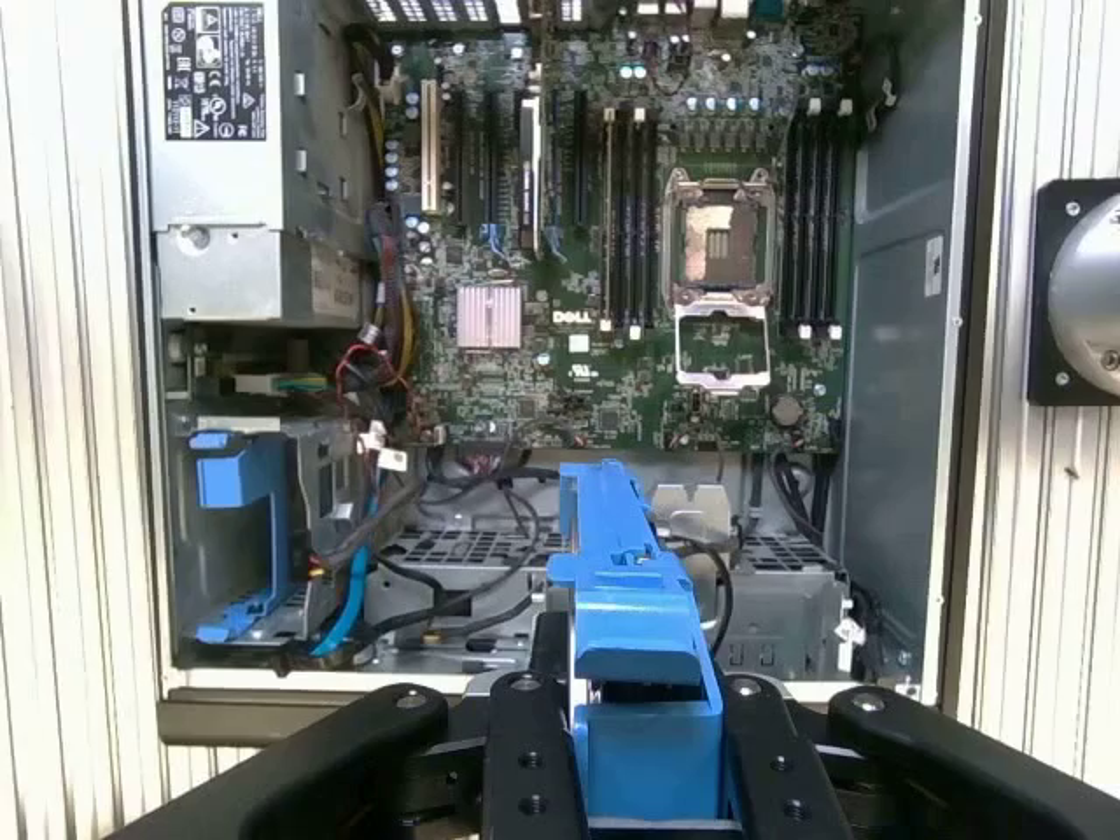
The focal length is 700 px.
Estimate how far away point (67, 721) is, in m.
0.558
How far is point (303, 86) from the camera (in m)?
0.357
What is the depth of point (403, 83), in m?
0.471
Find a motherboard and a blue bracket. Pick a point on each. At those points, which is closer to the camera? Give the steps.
Motherboard: at (620, 193), depth ≈ 47.5 cm
Blue bracket: at (648, 756), depth ≈ 10.2 cm
Compare the depths: 10.2 < 47.5
Answer: blue bracket
